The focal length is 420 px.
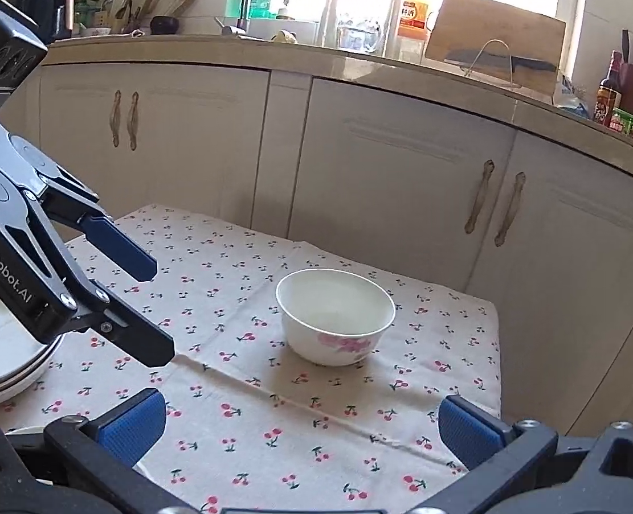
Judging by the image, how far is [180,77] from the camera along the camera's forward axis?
2.738 feet

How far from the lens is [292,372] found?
1.202ft

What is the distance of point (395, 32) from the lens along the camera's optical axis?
107.1 centimetres

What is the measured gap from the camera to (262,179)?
0.865 m

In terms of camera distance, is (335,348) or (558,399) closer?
(335,348)

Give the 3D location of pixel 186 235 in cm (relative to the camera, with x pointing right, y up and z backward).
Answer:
(-18.4, 3.2, -58.2)

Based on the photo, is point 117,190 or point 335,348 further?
point 117,190

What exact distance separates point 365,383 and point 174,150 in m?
0.750

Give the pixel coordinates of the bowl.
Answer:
(335, 323)

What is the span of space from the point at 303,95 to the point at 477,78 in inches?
20.23

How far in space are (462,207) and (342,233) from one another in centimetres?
24.3

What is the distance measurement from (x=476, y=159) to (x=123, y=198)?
0.832 m

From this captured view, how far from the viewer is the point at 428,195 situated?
0.762 m

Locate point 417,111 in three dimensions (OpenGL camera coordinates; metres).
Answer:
(0.180, 0.261, -0.713)

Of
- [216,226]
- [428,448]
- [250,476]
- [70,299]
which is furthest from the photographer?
[216,226]

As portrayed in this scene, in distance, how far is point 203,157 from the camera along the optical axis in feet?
2.925

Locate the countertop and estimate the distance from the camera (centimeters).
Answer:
(375, 63), 65.8 centimeters

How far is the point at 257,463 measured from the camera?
0.271 meters

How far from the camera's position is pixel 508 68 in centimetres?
94.4
